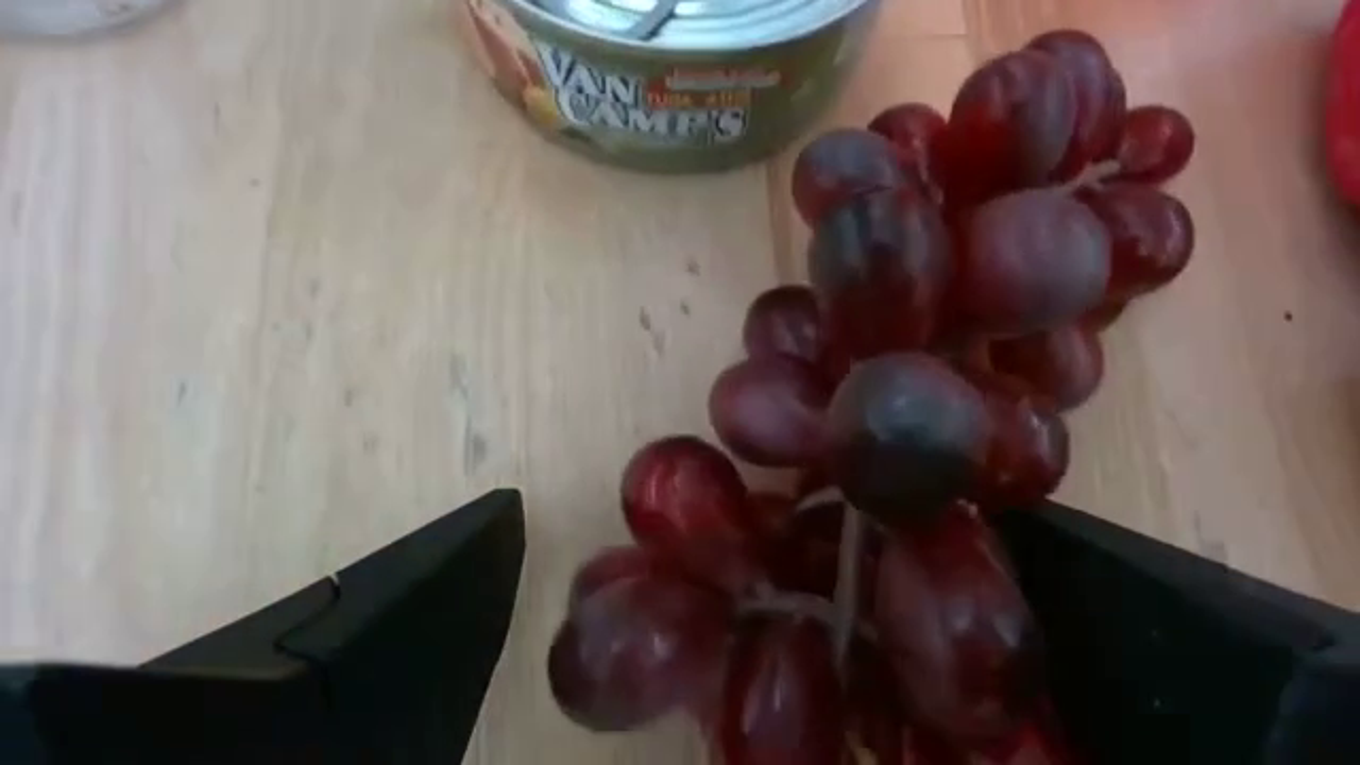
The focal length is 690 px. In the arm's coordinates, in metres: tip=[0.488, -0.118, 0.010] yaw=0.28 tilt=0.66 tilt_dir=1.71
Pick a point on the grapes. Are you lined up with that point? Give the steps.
Grapes: at (916, 404)
Spot straight below the gripper: (749, 510)
Error right in the image ≈ 0.010 m
Error up in the image ≈ 0.006 m
Image right, in the arm's axes = (cos(yaw), sin(yaw)) = (cos(0.28), sin(0.28)) = (0.961, 0.276)
Image up, in the arm's axes = (-sin(yaw), cos(yaw)) = (-0.276, 0.961)
Move = error right × image right + error up × image up = 0.010 × (0.961, 0.276) + 0.006 × (-0.276, 0.961) = (0.008, 0.009) m
Target = tip + move = (0.488, -0.118) + (0.008, 0.009) = (0.496, -0.109) m
Distance to move = √(0.008² + 0.009²) = 0.012 m
Lined up (within 0.02 m)? 0.012 < 0.02, so yes
